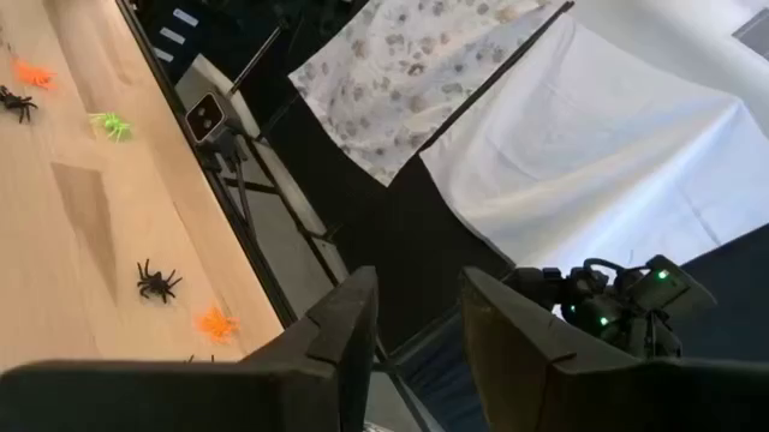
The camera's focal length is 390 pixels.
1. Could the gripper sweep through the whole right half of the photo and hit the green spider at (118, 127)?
no
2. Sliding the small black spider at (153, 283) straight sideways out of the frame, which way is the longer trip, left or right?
right
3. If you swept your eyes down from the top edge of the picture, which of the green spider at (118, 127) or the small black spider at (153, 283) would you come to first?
the green spider
